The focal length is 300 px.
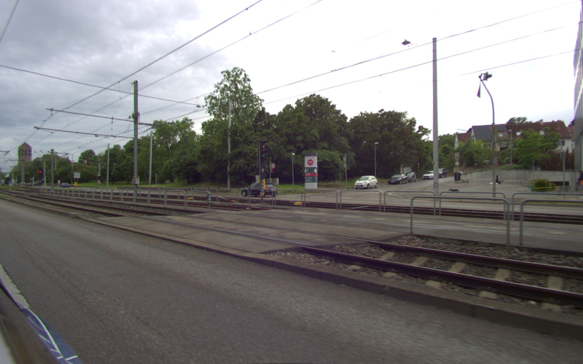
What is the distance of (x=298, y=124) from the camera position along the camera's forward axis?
1816 inches

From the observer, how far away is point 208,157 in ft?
134

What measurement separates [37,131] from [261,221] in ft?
78.7

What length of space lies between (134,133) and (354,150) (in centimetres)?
3925

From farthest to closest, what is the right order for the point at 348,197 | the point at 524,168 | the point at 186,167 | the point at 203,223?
1. the point at 524,168
2. the point at 186,167
3. the point at 348,197
4. the point at 203,223

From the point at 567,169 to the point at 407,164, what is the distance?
2850cm

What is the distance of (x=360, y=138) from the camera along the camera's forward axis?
59.2 metres

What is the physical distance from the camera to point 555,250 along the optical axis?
5660mm

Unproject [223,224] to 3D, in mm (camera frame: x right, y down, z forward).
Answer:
(-2217, 1477, 10572)

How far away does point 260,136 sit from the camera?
4138 cm

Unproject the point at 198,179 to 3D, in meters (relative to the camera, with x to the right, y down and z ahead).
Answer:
(-14.44, -0.21, 49.59)

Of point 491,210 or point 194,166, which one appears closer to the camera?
point 491,210

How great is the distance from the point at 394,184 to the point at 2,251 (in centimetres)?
4250

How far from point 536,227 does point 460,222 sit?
189 centimetres

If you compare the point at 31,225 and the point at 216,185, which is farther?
the point at 216,185

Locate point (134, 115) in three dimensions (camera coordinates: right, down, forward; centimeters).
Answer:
(-1522, -633, 3026)

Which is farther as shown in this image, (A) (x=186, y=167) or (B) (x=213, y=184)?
(A) (x=186, y=167)

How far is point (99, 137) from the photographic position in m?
27.7

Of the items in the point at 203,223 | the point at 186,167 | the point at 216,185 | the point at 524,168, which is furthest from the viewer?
the point at 524,168

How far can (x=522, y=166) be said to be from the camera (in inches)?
2131

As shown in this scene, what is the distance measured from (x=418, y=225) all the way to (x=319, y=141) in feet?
135

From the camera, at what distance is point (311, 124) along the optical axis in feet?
167

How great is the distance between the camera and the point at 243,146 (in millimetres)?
38642
